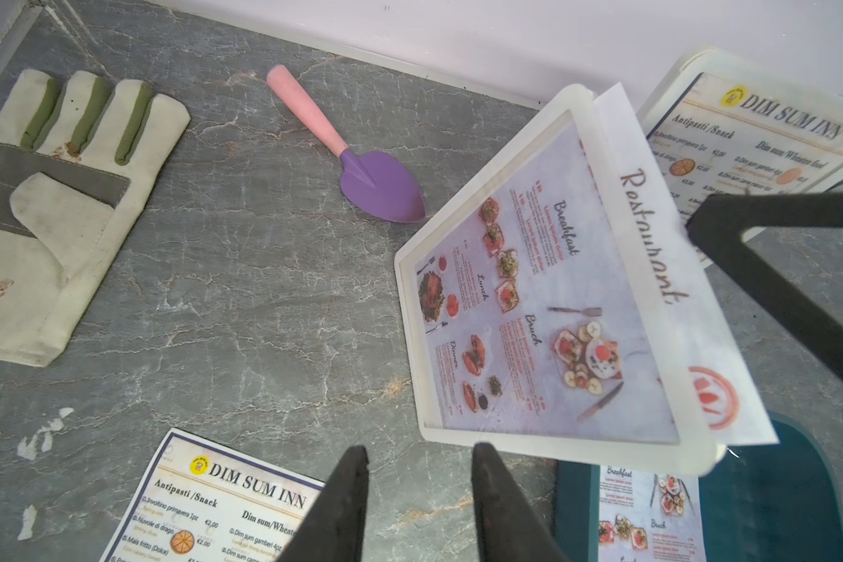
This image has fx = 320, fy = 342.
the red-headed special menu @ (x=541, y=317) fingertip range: 0.113 m
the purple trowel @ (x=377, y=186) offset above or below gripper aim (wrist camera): Up by 0.016 m
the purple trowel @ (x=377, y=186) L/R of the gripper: Left
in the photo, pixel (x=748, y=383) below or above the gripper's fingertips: Above
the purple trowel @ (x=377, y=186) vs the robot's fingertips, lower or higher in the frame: Higher
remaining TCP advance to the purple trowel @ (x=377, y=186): 0.295 m
